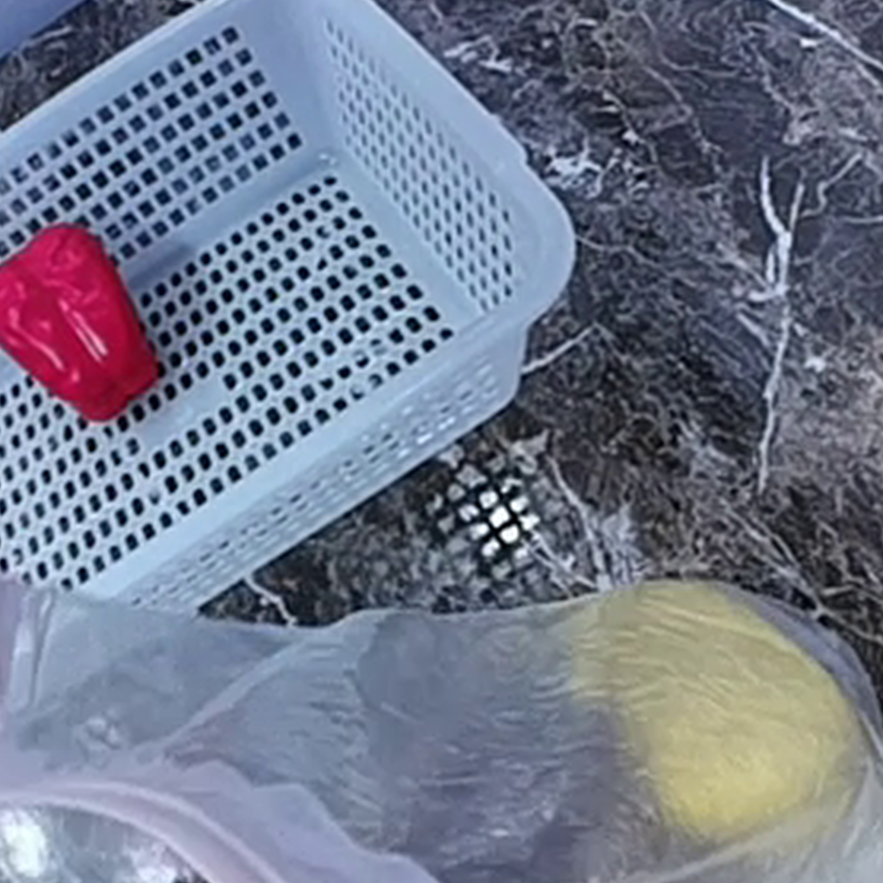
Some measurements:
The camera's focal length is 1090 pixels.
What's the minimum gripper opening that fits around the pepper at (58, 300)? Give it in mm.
approximately 60 mm

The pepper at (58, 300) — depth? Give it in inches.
approximately 19.3 in

